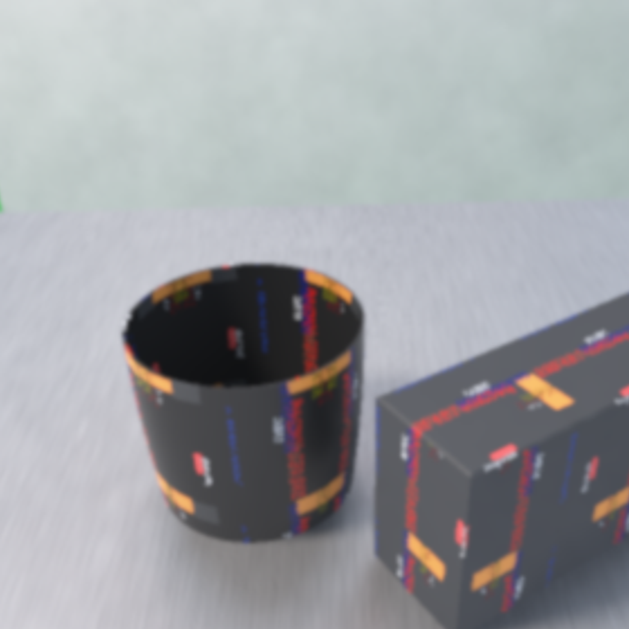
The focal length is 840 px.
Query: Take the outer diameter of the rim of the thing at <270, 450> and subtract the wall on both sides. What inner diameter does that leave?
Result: About 8.0 cm.
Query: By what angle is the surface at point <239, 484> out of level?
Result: About 86°.
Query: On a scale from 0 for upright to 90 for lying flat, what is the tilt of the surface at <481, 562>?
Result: About 0°.
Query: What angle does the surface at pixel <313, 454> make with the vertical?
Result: About 3°.
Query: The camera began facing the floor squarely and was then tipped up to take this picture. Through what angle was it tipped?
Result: About 59°.
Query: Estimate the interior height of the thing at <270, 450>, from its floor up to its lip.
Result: About 6.6 cm.
